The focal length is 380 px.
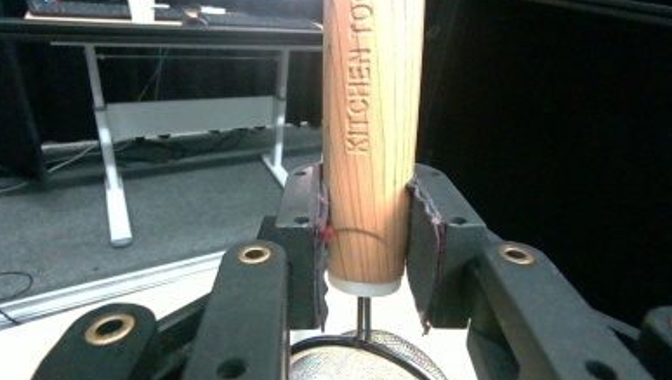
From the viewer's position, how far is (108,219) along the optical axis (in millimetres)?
1426

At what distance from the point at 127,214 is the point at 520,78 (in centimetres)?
147.0

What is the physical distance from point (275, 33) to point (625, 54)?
866mm

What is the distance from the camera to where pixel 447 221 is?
0.257 feet

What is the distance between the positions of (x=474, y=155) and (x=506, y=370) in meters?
1.276

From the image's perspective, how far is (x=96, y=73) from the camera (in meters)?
1.289

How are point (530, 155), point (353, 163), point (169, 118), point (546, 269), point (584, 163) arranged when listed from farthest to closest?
1. point (169, 118)
2. point (530, 155)
3. point (584, 163)
4. point (353, 163)
5. point (546, 269)

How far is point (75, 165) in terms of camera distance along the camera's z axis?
5.551 ft

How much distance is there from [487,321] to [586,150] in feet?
3.754

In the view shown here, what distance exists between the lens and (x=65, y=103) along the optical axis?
1691 mm

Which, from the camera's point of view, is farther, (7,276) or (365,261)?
(7,276)

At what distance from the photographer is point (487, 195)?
126.7 centimetres

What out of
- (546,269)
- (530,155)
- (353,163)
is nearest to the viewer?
(546,269)

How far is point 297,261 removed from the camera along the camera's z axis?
0.079m

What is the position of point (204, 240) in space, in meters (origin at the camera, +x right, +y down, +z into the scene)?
(-0.494, 0.189, 1.403)

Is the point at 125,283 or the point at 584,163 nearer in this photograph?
the point at 584,163

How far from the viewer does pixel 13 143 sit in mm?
1285

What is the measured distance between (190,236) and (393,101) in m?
1.448

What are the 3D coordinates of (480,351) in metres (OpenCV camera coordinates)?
(0.027, 0.031, 0.072)

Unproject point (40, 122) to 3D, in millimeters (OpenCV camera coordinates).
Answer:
(-1356, -311, 1686)

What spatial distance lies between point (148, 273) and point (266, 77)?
1.102m

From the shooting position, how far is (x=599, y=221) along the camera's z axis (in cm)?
102.1

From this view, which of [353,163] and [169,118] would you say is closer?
[353,163]
